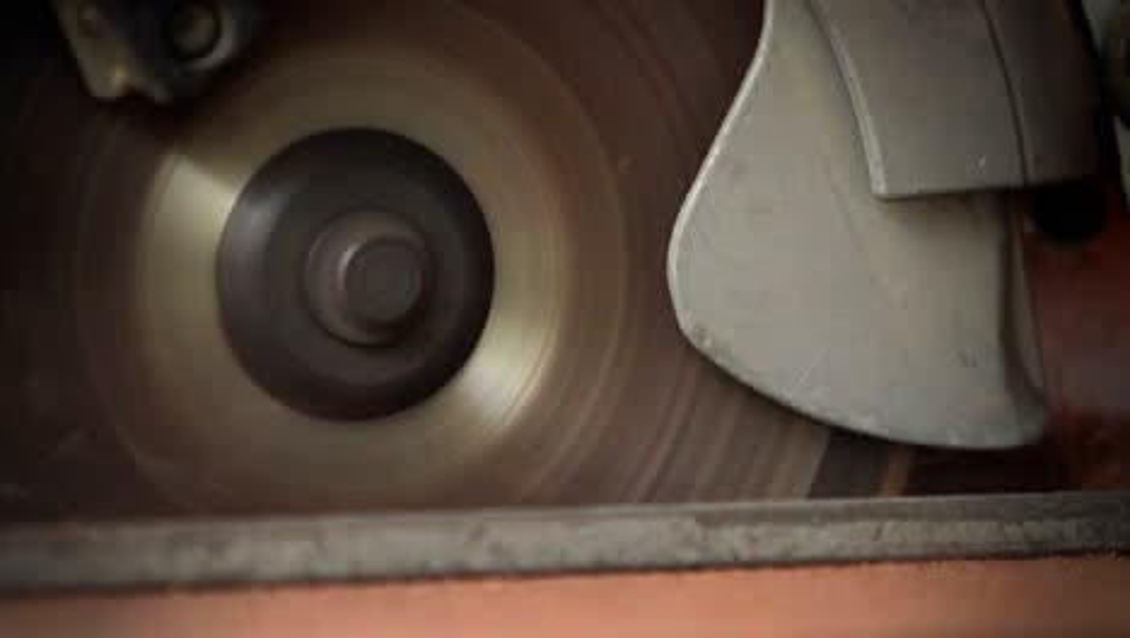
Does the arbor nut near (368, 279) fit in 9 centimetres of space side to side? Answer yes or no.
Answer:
yes
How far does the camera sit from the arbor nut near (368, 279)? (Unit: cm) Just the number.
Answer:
64.7
